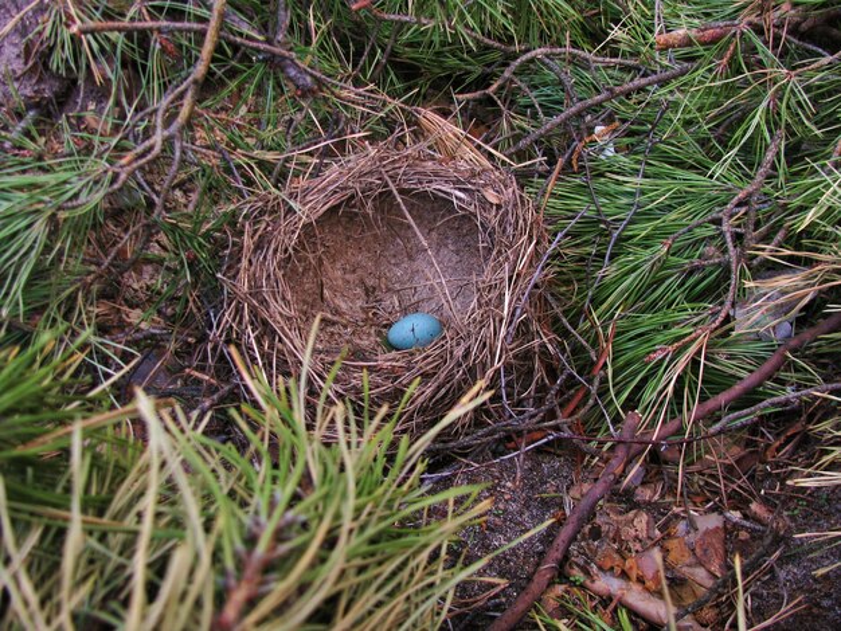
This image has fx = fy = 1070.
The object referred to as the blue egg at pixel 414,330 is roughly 3 cm long.
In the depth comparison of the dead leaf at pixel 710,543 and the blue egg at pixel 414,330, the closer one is the dead leaf.
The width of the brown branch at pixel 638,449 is 1 cm.
